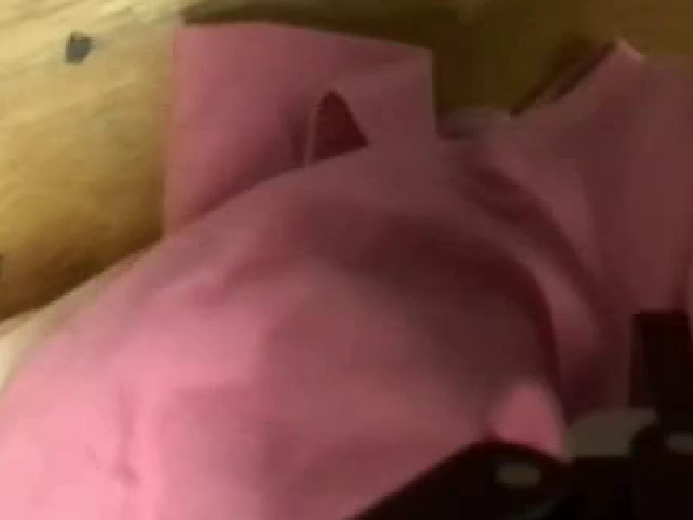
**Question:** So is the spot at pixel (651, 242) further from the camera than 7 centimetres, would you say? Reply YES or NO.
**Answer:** YES.

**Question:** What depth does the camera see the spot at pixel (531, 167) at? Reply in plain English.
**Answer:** Looks like 18.9 centimetres.

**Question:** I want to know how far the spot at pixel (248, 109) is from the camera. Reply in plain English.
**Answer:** That's 21.9 centimetres.

